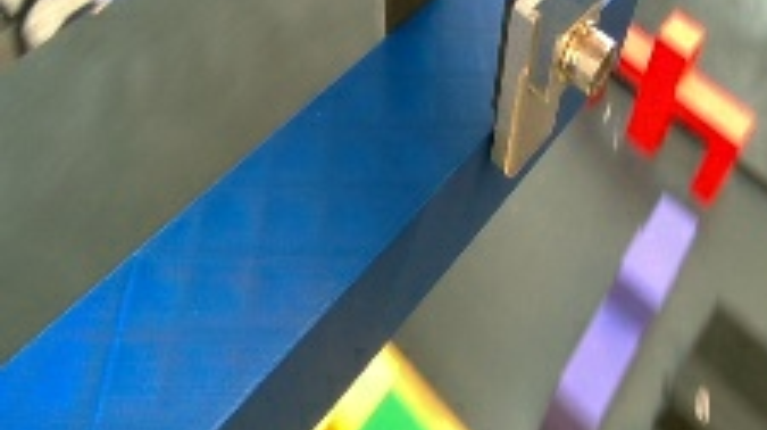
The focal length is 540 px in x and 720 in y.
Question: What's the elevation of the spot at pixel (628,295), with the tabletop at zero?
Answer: Around 8.7 cm.

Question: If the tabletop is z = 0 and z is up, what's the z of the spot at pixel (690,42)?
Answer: Around 10.1 cm.

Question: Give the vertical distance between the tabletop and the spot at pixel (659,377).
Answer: Around 0.0 cm.

